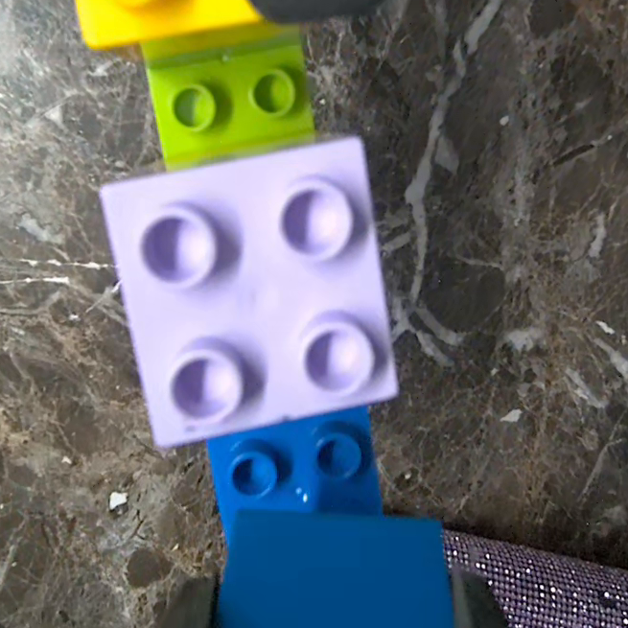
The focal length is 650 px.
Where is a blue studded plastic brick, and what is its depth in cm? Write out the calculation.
Position in the image: (300, 467)
Endpoints: (216, 491), (373, 459)
Apparent size = √((373 - 216)² + (491 - 459)²) = 160 px
True size ≈ 2.5 cm
Depth = focal length × true size / apparent size = 650 × 2.5 / 160 = 10.2 cm
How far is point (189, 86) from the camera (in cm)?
8.3
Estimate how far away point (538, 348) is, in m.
0.257
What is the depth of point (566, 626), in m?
0.238
